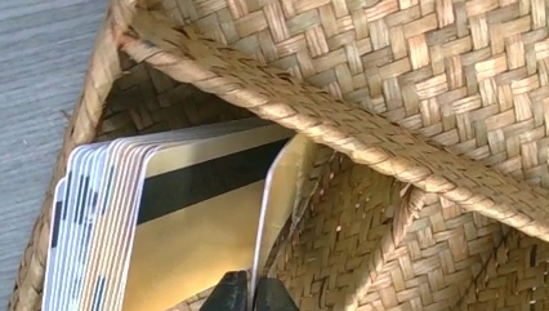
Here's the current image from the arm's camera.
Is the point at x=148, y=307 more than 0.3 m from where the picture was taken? nope
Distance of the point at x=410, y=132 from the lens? 19.6 cm.
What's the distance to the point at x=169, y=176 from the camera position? The depth is 13.6 cm.
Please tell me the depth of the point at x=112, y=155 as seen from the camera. I'd say 12.6 cm.
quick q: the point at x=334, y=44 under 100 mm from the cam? nope
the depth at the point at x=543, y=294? 20.9 cm from the camera.
